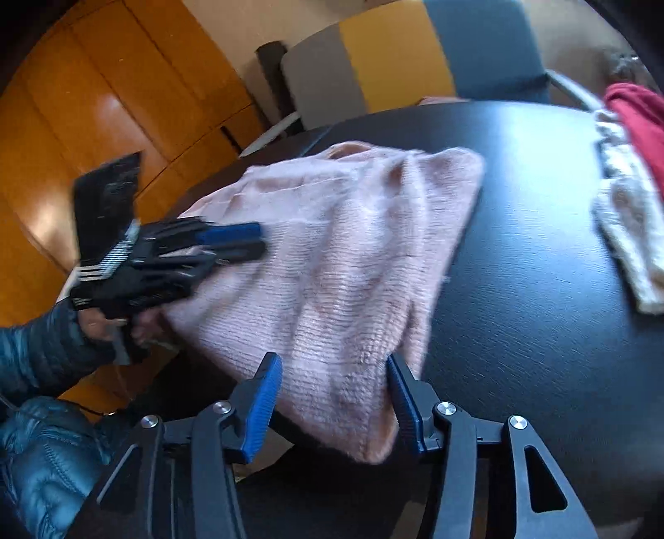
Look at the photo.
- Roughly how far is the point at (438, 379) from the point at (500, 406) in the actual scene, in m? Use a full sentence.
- The 3D distance between the point at (438, 379) and the point at (500, 406) comes to 0.041 metres.
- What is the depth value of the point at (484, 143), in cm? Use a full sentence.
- The point at (484, 143) lies at roughly 25.8 centimetres from the camera.
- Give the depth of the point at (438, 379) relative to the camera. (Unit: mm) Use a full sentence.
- In camera coordinates, the point at (438, 379) has a depth of 133 millimetres.
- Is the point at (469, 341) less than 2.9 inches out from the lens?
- No.
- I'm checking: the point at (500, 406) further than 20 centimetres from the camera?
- No.
